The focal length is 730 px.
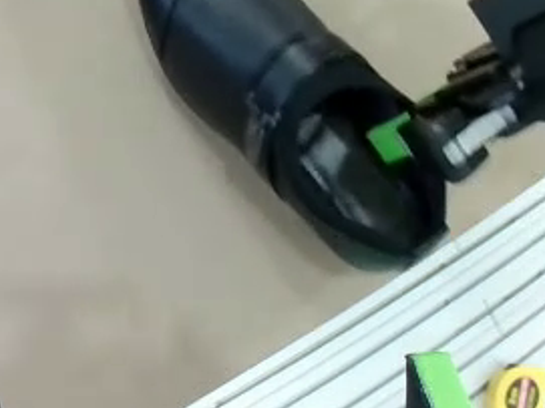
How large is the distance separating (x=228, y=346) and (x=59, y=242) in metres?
0.127

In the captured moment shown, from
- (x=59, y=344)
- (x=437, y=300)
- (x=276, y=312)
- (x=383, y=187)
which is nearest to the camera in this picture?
(x=383, y=187)

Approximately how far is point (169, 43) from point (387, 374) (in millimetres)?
366

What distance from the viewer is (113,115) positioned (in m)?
0.465

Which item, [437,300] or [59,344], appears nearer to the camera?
[59,344]

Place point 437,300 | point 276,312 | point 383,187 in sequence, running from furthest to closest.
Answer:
point 437,300 > point 276,312 > point 383,187

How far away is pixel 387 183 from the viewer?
0.403m

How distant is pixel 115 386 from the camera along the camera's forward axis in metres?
0.445

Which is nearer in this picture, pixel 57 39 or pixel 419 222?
pixel 419 222

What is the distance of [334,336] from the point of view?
633mm

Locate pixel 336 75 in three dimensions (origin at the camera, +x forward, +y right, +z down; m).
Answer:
(0.389, 0.035, -0.069)

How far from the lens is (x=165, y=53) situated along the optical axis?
0.440 metres

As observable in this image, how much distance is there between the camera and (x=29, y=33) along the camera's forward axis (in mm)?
457

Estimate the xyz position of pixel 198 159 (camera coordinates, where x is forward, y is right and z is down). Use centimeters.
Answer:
(47.6, -4.8, -2.9)

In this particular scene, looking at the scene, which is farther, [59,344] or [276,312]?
[276,312]

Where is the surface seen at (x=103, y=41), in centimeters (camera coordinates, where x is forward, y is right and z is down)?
(46.9, -11.1, -10.8)

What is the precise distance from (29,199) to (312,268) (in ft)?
0.625

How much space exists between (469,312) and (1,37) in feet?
1.553

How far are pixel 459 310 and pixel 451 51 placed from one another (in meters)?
0.253

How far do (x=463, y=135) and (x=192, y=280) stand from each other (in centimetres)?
20.4

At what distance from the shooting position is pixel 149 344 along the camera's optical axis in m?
0.454

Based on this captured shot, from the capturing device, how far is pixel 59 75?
0.459 m

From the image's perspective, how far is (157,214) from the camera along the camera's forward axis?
0.465 meters
